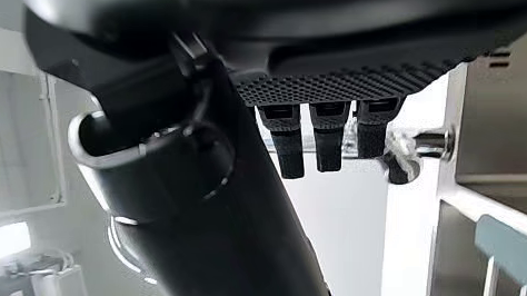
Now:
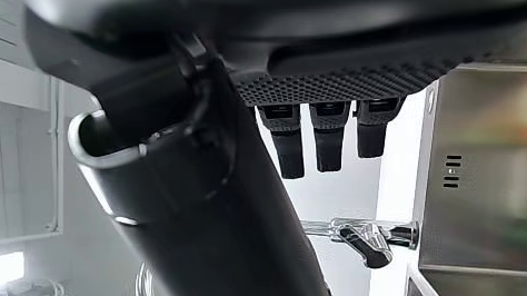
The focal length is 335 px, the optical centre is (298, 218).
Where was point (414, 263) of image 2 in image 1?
[449, 177]
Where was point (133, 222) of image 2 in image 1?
on the gripper
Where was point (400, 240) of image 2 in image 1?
[429, 151]
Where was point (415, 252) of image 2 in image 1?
[450, 162]
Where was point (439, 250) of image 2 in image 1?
[482, 158]
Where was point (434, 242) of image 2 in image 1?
[475, 147]
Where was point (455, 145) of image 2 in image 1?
hidden
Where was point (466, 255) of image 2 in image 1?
[516, 162]
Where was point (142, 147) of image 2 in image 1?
on the gripper
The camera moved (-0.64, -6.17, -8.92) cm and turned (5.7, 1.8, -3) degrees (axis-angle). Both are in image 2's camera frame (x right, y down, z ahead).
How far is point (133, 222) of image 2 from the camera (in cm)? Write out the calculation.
Same point in image 1: it moves with the camera, so can't triangulate
Depth ≈ 5.6 cm
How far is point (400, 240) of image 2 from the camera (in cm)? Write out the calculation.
Same point in image 1: (429, 151)
Lens distortion: small
Corrected for the turn = (429, 151) rotated by (-5.7, -1.8, 3) degrees = (418, 192)
Parallax in y = 192 - 240 = -48 px
Pixels from centre = 192 - 218 = -26 px
Depth = (focal length × move down - pixels from centre × move ahead) / parallax = (335 × (-6.17) - (-26) × (-8.92)) / (-48) = (-2066.95 - 231.92) / (-48) = -2298.87 / (-48) = 47.9 cm
